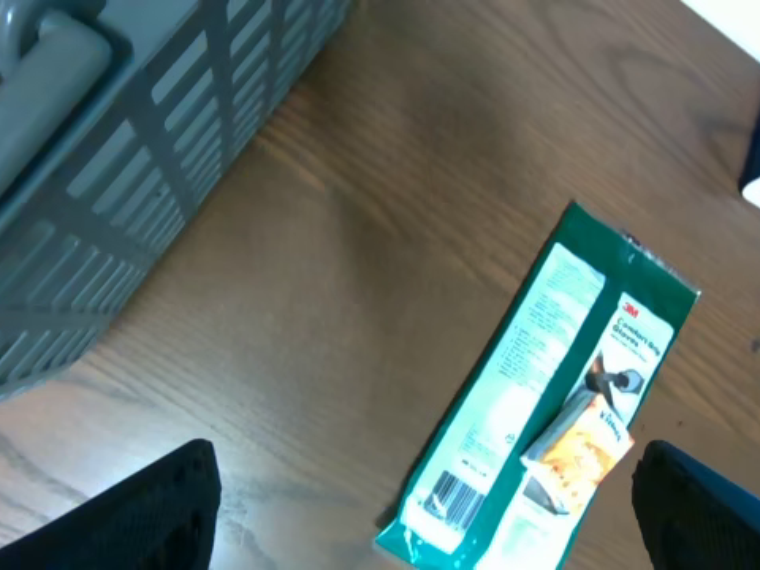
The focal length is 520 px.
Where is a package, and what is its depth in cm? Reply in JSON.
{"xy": [581, 339], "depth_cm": 40.4}
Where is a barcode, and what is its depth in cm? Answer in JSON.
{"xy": [452, 505], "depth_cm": 36.0}
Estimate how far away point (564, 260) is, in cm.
41.5
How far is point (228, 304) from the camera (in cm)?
34.8
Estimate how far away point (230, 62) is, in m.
0.187
